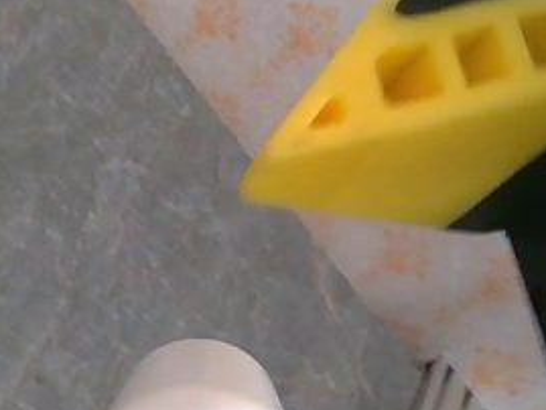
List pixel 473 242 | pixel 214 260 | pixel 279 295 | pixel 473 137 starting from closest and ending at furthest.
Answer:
pixel 473 137 → pixel 214 260 → pixel 279 295 → pixel 473 242

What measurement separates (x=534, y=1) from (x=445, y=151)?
27 mm

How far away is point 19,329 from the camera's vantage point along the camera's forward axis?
0.42 meters

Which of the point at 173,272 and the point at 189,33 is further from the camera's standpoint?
the point at 189,33

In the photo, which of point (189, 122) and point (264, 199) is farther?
point (189, 122)

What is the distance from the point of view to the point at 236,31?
0.75 m

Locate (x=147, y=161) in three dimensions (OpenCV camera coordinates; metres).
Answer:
(-0.095, -0.032, 0.601)

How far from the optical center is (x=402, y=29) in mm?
138

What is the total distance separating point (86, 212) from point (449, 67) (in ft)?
1.36

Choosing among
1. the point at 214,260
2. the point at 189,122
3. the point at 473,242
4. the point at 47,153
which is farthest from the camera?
the point at 473,242

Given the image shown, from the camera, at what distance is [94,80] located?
611 mm

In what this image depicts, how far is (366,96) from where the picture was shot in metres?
0.13

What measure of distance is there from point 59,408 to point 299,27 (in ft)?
1.43

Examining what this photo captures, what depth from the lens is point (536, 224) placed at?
182mm

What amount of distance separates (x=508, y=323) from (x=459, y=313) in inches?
1.71

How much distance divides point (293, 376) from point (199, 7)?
36.0cm

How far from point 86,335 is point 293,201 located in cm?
33.9

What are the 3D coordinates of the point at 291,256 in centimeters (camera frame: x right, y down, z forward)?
(1.4, 4.4, 68.1)

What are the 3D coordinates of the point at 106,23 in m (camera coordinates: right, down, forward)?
(-0.139, -0.150, 0.670)

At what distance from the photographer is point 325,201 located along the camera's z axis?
0.15 meters

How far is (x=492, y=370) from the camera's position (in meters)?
0.78

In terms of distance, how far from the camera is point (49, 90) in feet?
1.84

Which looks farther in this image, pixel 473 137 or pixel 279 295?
pixel 279 295
